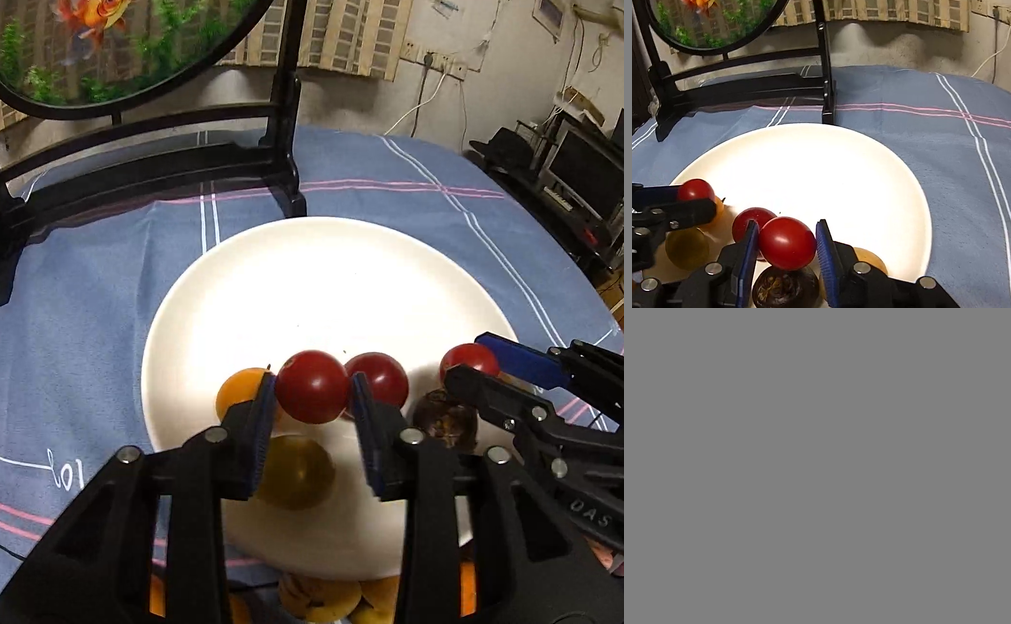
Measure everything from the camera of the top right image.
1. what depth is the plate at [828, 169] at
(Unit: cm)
23.6
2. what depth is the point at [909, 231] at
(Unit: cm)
15.7
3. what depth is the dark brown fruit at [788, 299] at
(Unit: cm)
11.5
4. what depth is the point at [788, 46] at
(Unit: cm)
90.7
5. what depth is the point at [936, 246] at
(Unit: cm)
16.0
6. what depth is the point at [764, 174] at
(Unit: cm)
24.2
